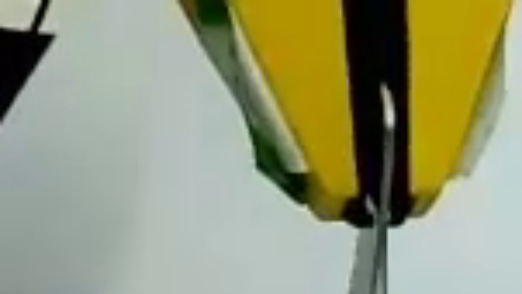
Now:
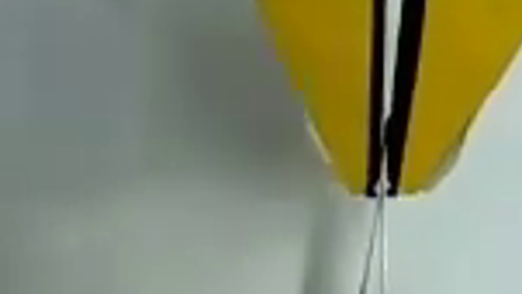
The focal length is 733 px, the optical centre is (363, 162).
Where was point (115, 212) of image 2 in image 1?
out of view
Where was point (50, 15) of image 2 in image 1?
out of view
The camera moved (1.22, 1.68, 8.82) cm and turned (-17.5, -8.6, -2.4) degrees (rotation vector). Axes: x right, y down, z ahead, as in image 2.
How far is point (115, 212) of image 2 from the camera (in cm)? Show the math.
In image 1: out of view, so can't triangulate
Estimated depth ≈ 16.1 cm
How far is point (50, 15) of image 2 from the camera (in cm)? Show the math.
In image 1: out of view, so can't triangulate
Estimated depth ≈ 19.5 cm
